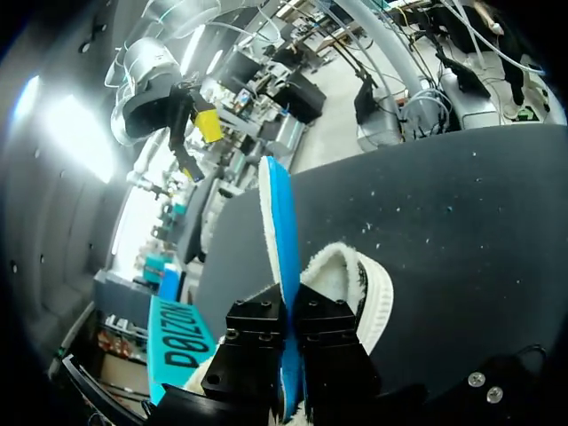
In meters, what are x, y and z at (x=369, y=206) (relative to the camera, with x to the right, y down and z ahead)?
(0.083, -0.015, 0.190)

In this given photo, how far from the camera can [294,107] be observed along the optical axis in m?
1.877

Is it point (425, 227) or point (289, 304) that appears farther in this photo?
point (425, 227)

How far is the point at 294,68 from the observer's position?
3166 millimetres

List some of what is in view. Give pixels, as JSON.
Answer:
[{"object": "blue-and-white insole", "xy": [282, 223]}]

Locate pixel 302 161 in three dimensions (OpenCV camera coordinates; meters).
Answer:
(0.098, -0.596, 1.833)

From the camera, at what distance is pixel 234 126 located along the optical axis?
75.72 inches

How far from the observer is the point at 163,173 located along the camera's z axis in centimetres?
163.6

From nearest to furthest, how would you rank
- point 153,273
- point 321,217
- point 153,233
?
point 321,217 → point 153,273 → point 153,233

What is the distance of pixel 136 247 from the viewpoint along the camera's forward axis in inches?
152.47

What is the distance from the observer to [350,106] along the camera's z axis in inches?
61.62

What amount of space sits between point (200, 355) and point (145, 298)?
1485 mm

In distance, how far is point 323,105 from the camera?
6.480ft

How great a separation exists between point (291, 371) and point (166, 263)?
67.93 inches

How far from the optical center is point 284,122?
183.1cm

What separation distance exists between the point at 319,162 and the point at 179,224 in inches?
60.94

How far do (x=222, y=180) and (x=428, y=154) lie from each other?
1.296 metres

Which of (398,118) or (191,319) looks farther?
(398,118)
